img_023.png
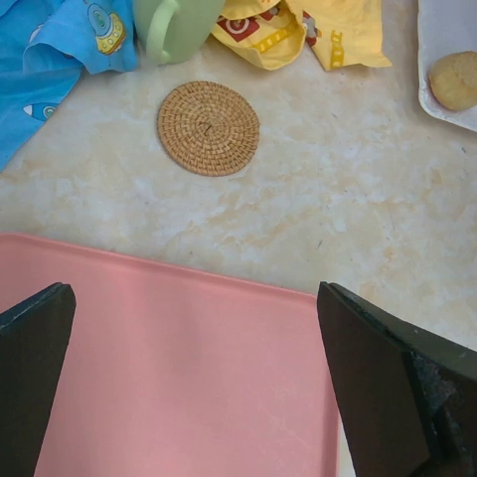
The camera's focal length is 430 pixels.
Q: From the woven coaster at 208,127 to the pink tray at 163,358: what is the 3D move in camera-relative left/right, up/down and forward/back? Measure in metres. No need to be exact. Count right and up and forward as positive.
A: (-0.04, -0.20, -0.07)
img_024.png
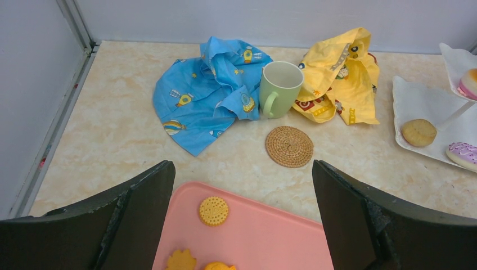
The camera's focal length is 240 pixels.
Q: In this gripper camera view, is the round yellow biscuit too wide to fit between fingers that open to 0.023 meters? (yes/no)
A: Yes
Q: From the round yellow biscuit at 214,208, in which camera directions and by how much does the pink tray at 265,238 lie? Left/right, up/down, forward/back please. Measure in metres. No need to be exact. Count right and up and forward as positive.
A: (+0.08, -0.05, -0.01)
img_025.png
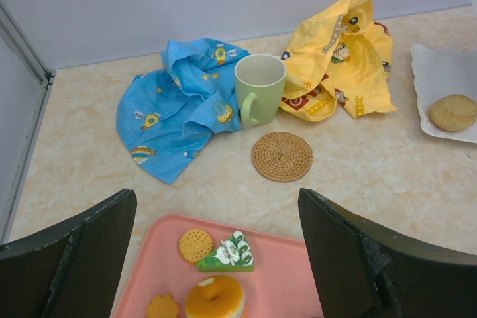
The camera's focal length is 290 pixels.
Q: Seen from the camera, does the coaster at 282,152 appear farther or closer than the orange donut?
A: farther
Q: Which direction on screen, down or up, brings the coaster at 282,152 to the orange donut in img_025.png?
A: down
